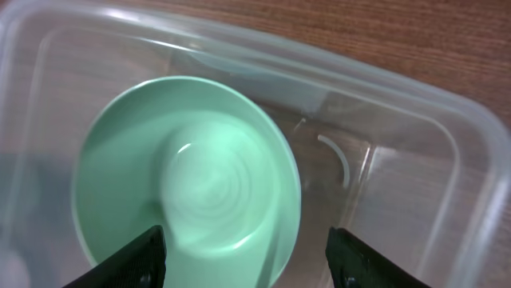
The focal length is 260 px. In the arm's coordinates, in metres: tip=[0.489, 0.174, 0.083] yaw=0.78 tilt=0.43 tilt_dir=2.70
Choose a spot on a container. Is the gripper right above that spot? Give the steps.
Container: pixel (400, 147)
Going straight down, the gripper lands at: (270, 197)
Gap right in the picture ≈ 0.083 m
Gap up in the picture ≈ 0.030 m
Picture right, in the arm's axes = (cos(yaw), sin(yaw)) = (cos(0.78), sin(0.78)) = (0.711, 0.703)
Picture up, in the arm's axes = (-sin(yaw), cos(yaw)) = (-0.703, 0.711)
Move = gap right × picture right + gap up × picture up = 0.083 × (0.711, 0.703) + 0.030 × (-0.703, 0.711) = (0.038, 0.080) m
Target = tip + move = (0.489, 0.174) + (0.038, 0.080) = (0.527, 0.254) m
Distance to move = √(0.038² + 0.080²) = 0.089 m
Lined up (within 0.02 m)? 0.089 ≥ 0.02, so no
